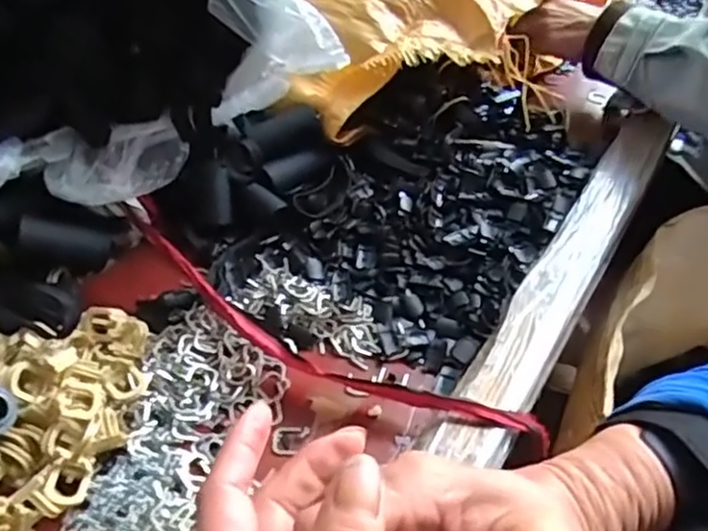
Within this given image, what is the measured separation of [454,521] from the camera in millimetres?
205

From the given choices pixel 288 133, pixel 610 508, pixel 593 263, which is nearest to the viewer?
pixel 610 508

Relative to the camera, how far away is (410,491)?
0.207 meters

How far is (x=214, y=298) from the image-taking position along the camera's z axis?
461 millimetres

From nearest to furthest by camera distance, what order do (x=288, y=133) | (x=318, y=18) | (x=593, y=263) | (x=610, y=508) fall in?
(x=610, y=508) → (x=318, y=18) → (x=593, y=263) → (x=288, y=133)

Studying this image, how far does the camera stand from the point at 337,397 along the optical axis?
44.7cm

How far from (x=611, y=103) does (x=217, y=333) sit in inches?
19.23

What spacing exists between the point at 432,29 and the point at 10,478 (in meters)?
0.480

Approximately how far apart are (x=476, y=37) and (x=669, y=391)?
16.95 inches

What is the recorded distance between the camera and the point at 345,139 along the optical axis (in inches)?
23.28

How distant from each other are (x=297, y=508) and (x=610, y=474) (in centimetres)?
11.7

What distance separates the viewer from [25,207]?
0.482 metres

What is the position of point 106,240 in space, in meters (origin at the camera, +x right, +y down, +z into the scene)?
(-0.179, -0.018, 0.498)

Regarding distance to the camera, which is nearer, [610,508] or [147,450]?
[610,508]

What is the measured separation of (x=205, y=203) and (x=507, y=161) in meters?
0.267

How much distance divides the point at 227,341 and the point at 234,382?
0.111 ft

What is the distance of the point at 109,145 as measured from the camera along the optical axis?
1.639 feet

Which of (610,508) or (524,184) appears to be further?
(524,184)

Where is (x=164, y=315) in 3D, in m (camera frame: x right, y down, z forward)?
(-0.133, 0.035, 0.483)

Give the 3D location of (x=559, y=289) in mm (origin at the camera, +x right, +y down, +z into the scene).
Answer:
(155, 18, 506)

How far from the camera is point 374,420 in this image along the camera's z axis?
43.5 centimetres

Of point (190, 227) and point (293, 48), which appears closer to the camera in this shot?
point (293, 48)

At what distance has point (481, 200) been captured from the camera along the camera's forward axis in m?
0.572
